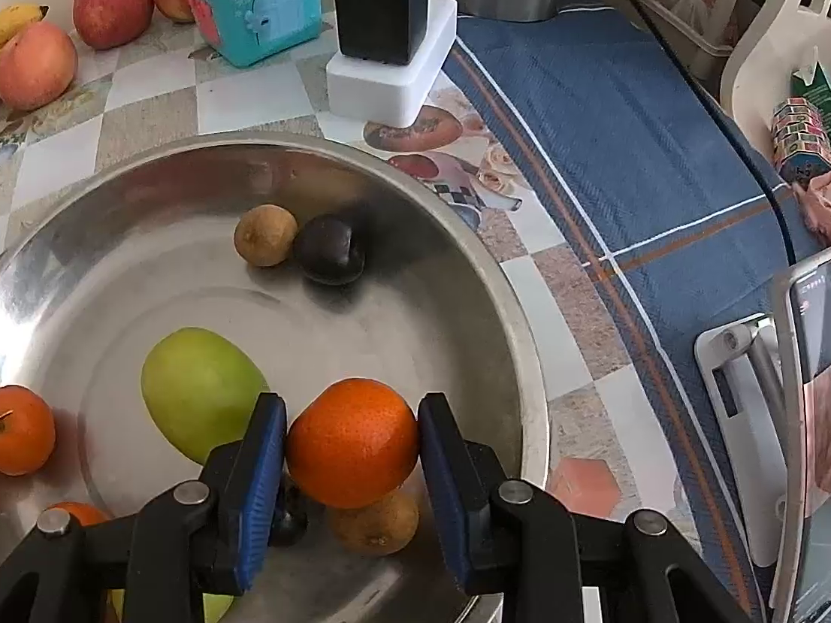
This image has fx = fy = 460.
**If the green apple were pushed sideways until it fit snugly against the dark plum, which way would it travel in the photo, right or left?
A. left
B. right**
B. right

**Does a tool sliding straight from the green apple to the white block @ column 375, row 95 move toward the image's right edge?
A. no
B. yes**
B. yes

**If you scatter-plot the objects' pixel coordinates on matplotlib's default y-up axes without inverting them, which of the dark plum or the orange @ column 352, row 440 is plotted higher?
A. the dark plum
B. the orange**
B. the orange

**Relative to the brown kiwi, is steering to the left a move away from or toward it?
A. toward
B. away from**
A. toward

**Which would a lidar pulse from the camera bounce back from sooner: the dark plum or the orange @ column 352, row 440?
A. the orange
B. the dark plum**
A. the orange

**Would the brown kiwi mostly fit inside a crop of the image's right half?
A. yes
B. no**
B. no

